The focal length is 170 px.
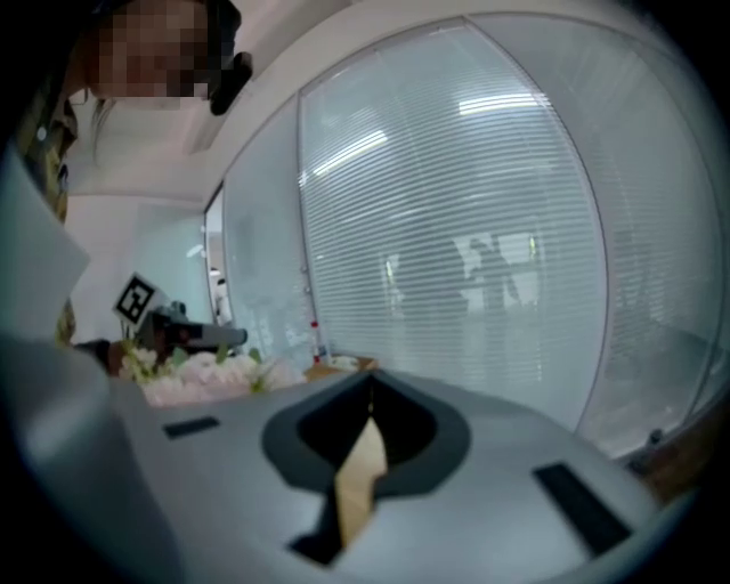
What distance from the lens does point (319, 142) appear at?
0.660 meters

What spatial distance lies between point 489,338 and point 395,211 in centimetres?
49.2

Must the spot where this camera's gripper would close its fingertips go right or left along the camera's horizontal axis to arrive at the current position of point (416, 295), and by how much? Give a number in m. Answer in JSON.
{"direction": "right", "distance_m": 0.167}

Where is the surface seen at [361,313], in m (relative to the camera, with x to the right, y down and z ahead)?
(-0.021, 0.092, 0.646)

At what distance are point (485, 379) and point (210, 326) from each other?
0.674 metres

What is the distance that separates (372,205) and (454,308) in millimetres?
438

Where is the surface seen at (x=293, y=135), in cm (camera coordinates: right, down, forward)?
(-41.7, -88.2, 74.6)

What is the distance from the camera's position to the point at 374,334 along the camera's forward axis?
62.7 centimetres

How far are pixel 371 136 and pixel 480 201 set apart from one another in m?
0.477

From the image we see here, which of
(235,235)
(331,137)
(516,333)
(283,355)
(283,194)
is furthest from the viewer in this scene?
(235,235)

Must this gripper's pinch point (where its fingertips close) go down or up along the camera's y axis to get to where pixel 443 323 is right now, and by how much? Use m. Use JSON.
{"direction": "down", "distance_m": 0.054}

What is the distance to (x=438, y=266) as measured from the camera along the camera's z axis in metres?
0.490

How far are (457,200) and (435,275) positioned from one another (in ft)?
0.771

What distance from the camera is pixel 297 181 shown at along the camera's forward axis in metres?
0.749

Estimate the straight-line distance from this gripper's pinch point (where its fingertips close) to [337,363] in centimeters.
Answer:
57.8

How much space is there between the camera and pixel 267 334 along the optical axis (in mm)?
1000

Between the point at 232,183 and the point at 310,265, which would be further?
the point at 232,183

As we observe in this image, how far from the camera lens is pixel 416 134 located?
1.492 ft

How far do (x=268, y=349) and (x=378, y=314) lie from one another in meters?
0.862

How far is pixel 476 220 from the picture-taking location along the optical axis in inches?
16.47

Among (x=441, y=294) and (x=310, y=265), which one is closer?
(x=441, y=294)

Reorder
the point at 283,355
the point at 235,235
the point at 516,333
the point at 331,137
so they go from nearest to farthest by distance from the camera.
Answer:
the point at 516,333 < the point at 331,137 < the point at 283,355 < the point at 235,235

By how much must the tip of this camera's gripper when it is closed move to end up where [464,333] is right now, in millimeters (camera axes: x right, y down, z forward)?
(302, 82, 362)

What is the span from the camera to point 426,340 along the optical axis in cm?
53.3

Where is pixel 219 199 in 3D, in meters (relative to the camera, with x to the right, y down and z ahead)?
(-1.723, -1.055, 1.515)

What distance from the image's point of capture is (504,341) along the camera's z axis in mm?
408

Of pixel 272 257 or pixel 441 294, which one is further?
pixel 272 257
